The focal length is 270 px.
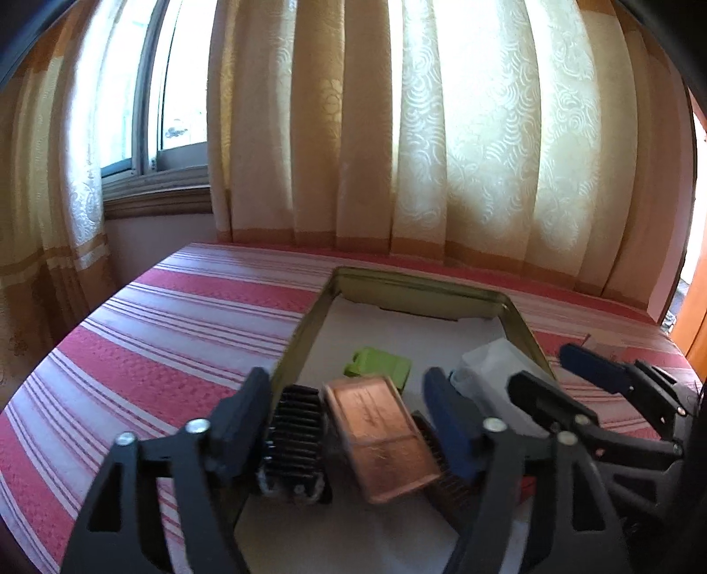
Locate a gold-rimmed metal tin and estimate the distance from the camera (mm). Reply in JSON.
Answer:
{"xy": [304, 326], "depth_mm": 201}

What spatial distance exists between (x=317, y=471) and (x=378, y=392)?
0.058m

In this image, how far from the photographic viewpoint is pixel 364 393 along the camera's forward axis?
0.143 m

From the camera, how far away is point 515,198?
35.1 cm

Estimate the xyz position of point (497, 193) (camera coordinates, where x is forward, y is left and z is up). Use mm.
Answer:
(362, -245, 176)

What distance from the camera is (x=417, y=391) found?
20.4cm

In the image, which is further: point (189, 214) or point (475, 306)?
point (189, 214)

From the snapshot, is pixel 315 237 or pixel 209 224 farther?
pixel 209 224

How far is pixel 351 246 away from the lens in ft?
1.479

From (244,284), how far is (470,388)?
299 mm

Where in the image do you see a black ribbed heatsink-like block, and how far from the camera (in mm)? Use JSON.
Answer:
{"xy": [293, 432], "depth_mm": 119}

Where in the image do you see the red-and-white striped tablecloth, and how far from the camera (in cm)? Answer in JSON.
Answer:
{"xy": [176, 309], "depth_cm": 28.0}

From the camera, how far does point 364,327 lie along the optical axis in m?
0.271

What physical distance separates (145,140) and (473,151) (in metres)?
0.789

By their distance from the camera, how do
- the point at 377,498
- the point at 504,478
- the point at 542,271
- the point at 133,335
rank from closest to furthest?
the point at 504,478, the point at 377,498, the point at 133,335, the point at 542,271

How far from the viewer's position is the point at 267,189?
41.1 cm

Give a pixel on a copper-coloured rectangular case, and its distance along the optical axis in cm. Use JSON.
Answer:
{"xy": [380, 437], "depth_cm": 12.3}

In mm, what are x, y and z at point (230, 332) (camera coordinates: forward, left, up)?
(256, 117, -31)

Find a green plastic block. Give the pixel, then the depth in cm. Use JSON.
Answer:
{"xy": [380, 364], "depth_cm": 18.5}

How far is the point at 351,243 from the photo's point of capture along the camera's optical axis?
17.62 inches

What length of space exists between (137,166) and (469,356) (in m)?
0.851

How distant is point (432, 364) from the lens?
0.758 ft
